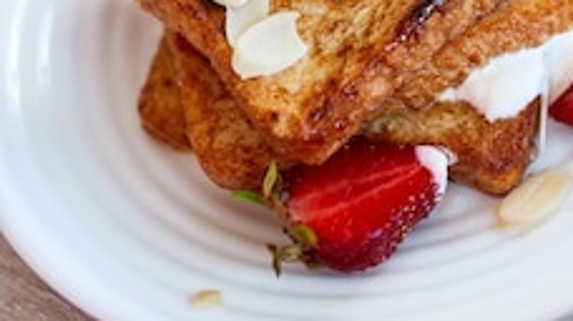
The spot at 461,267 — depth?

It's 524 mm away.

Quick one: depth of the red strawberry at 358,204?

Close to 524 mm.

Tell me how far into the scene the french toast slice at 348,18 sits, measured from the camera.

Approximately 546 mm.

distance the french toast slice at 348,18 and the spot at 461,267

About 63 mm apart.

Is the camera more than 700 mm away from the spot at 199,6?

No.

Report the depth value at the spot at 257,302.

The camera is 524 mm from the spot at 257,302.

